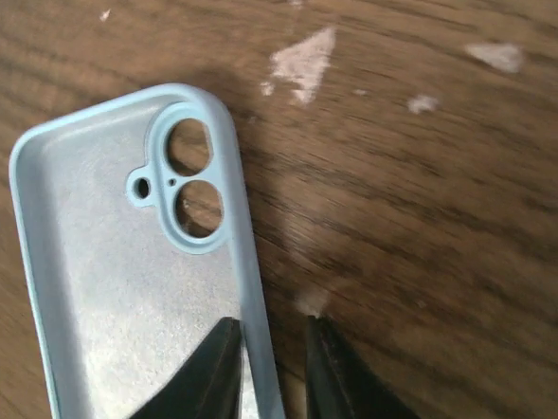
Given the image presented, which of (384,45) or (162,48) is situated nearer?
(384,45)

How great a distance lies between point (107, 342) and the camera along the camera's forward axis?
0.123 metres

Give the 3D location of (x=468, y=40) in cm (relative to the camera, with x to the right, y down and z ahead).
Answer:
(4.1, -3.7, 8.0)

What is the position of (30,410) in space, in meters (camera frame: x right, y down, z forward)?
(-0.100, 0.081, 0.145)

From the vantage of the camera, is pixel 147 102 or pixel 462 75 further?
pixel 147 102

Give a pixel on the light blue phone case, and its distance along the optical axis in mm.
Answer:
(128, 292), 117 mm

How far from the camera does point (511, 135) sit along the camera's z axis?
0.079 m

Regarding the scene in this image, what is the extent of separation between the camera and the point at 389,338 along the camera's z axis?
0.304 feet

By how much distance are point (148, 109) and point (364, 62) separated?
6.2 cm

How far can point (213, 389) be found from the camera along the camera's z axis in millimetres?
64

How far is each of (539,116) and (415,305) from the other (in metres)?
0.049

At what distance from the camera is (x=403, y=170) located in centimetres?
8.7

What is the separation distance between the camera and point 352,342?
96 mm

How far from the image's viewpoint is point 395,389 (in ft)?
0.308

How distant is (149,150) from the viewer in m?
0.107

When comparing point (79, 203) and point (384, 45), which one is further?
point (79, 203)

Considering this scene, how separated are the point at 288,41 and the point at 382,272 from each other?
6.3 centimetres

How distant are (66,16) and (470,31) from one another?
4.69 inches
